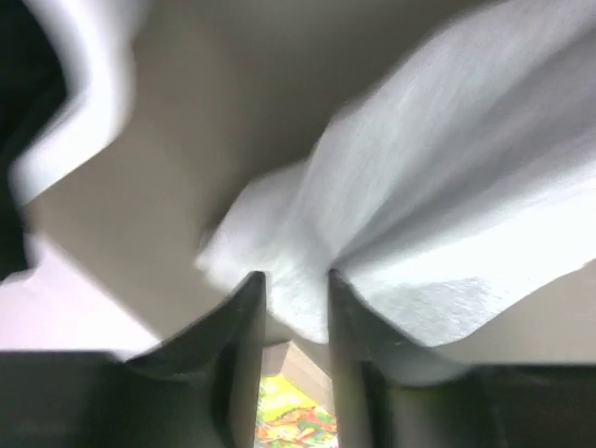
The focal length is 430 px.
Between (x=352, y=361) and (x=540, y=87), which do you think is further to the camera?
(x=540, y=87)

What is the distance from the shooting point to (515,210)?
0.17 m

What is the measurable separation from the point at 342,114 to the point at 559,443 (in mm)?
205

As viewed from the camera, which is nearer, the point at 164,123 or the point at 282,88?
the point at 282,88

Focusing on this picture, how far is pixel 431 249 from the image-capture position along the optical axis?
0.600 feet

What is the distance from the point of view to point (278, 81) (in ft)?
0.72

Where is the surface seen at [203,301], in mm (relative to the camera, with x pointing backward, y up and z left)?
(-355, -65, 80)

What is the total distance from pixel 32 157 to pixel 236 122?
114 millimetres

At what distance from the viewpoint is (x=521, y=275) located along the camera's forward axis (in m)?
0.23

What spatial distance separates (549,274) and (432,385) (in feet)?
0.79

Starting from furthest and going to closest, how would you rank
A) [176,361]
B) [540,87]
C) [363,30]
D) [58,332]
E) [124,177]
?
1. [58,332]
2. [124,177]
3. [363,30]
4. [540,87]
5. [176,361]

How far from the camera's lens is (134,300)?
38.1 centimetres

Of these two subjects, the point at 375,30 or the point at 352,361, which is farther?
the point at 375,30

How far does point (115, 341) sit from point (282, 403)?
0.640 feet

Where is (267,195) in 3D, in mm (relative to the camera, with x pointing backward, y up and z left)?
(-252, 17, 18)

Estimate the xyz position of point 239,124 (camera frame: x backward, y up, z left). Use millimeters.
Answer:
(-241, 56, 33)

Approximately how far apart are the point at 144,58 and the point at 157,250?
15.1cm

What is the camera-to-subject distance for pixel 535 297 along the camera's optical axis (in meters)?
0.27

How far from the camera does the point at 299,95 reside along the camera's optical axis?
0.22 metres

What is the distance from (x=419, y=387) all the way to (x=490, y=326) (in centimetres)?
27.8

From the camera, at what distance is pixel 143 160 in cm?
27.5

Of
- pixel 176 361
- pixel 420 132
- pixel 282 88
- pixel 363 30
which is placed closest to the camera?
pixel 176 361

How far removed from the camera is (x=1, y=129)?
16.5cm
